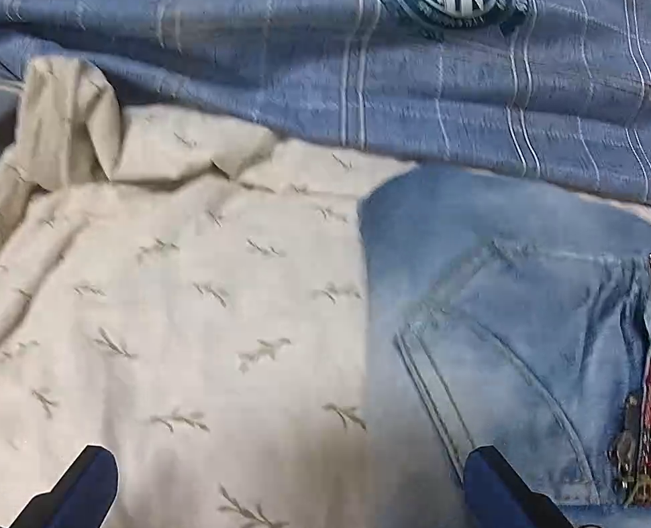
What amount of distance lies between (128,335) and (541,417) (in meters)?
0.18

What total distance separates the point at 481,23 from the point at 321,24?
0.15 meters

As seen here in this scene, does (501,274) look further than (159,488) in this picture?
Yes

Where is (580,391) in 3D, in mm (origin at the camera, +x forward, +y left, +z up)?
(118, -90, -40)

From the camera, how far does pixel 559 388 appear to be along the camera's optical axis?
118 mm

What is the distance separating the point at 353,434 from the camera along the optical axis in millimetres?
155

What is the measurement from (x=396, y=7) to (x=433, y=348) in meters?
0.30

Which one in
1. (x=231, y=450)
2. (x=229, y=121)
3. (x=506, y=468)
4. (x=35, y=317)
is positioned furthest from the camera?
(x=229, y=121)

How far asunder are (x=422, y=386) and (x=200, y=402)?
0.303 feet

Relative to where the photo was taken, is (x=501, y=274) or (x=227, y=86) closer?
(x=501, y=274)

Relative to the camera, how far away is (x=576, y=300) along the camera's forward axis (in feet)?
0.47

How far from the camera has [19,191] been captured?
0.798 feet

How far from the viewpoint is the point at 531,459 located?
0.10 metres

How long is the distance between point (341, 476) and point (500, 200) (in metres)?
0.14

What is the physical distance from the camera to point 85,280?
21.0cm

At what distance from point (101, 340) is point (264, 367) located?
0.276 feet

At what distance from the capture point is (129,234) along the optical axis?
0.24 meters

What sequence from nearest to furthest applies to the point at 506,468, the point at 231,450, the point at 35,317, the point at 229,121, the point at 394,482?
the point at 506,468 → the point at 394,482 → the point at 231,450 → the point at 35,317 → the point at 229,121

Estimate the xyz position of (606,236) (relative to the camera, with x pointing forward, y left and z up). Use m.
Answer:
(0.165, -0.135, 0.019)

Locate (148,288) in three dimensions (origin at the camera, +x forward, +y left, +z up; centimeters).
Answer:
(21.1, 9.7, -1.1)

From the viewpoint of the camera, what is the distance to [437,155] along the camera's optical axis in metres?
0.32

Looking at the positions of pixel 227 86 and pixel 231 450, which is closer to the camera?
pixel 231 450

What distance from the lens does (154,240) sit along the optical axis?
24.1 cm
